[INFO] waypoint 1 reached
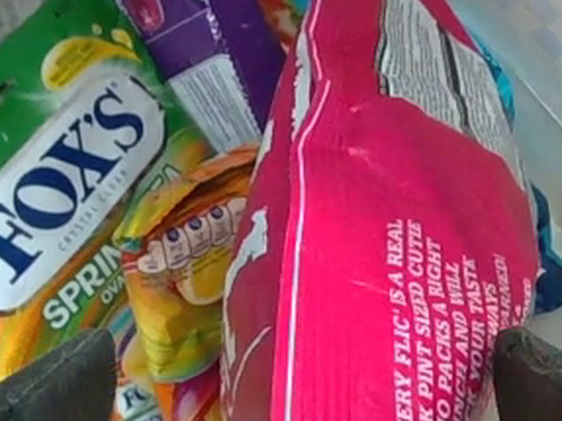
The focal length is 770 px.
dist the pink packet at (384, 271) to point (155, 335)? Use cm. about 10.6 centimeters
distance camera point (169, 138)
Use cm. about 25.4 centimeters
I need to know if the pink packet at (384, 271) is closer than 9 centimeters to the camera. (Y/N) N
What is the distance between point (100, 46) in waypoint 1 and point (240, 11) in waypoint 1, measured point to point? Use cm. about 4.5 centimeters
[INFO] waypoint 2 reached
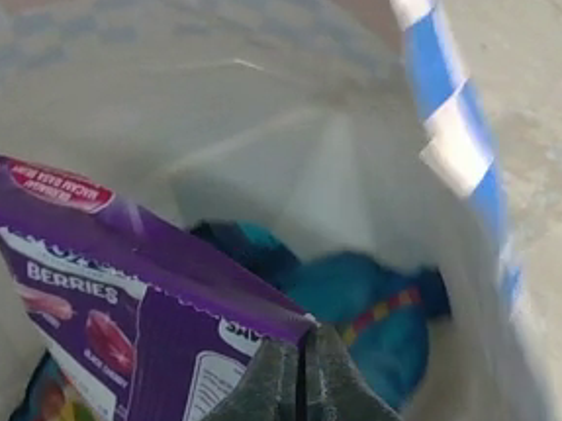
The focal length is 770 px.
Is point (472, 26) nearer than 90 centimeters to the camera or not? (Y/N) Y
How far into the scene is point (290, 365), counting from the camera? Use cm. about 12.1 centimeters
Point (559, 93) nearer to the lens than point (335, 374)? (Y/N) N
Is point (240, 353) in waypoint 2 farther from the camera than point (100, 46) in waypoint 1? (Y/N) N
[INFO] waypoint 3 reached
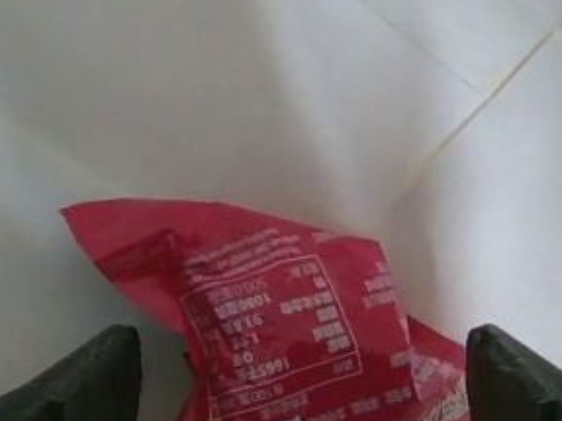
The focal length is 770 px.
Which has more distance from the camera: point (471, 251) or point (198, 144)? point (471, 251)
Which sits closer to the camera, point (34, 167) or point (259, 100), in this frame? point (34, 167)
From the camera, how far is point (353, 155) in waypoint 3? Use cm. about 18.3 centimeters
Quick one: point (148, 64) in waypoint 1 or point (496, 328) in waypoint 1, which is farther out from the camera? point (148, 64) in waypoint 1
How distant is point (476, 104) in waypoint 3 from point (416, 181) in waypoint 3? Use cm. about 3.0 centimeters
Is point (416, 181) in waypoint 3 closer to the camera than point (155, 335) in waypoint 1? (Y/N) Y
